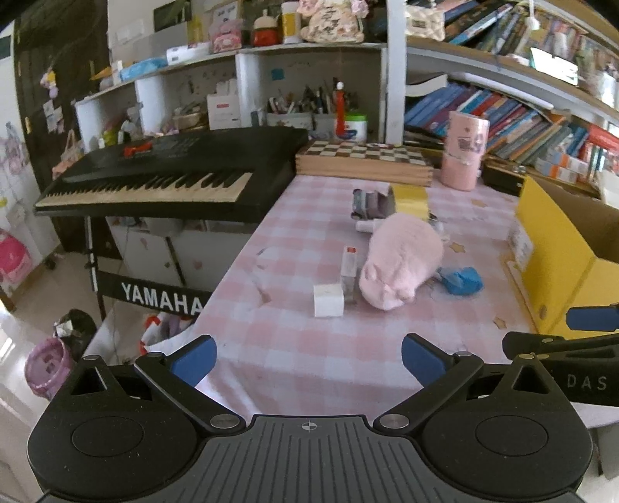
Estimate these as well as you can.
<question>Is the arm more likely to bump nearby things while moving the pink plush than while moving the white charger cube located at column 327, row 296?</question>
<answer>yes</answer>
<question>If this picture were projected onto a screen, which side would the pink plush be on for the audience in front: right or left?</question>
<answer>right</answer>
